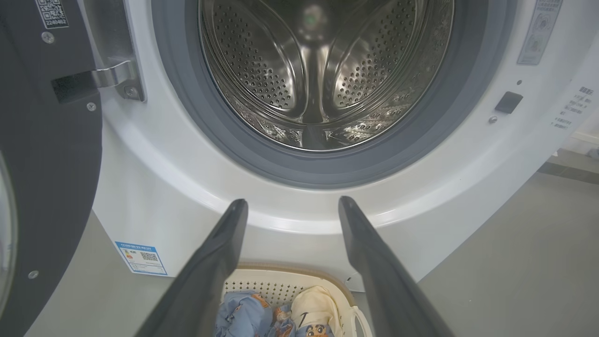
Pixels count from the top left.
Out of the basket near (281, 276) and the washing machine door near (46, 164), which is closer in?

That would be the washing machine door.

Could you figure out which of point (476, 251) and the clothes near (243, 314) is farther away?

It would be point (476, 251).

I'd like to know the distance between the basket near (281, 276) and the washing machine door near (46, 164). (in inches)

Approximately 13.3 in.

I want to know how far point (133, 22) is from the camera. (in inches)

Depth: 7.2 in.

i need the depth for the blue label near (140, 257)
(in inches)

The blue label near (140, 257) sits about 15.2 in away.

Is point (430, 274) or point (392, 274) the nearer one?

Point (392, 274).

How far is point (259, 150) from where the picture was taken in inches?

I'd estimate 11.5 in.

